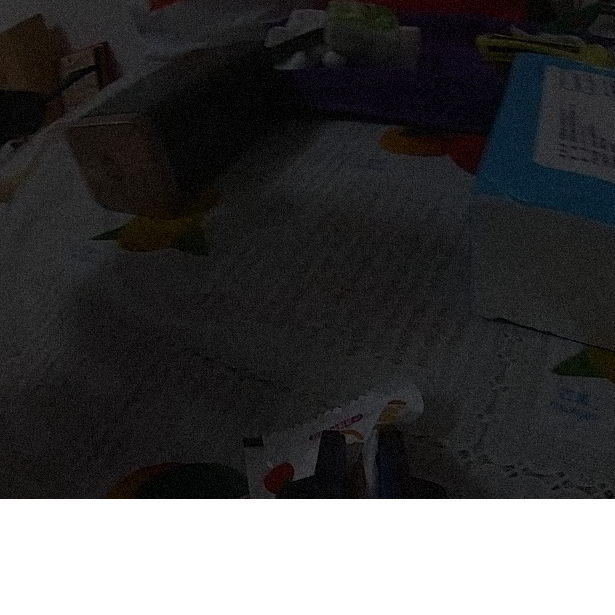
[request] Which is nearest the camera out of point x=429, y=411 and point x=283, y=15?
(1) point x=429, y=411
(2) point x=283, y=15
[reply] 1
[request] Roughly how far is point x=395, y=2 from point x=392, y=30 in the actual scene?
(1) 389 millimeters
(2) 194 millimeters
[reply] 2
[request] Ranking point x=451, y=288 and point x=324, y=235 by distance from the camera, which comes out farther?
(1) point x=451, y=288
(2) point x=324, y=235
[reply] 2
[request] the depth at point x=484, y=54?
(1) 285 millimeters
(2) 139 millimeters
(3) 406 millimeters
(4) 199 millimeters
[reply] 1
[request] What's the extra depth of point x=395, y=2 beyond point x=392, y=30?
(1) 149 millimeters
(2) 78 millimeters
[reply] 1
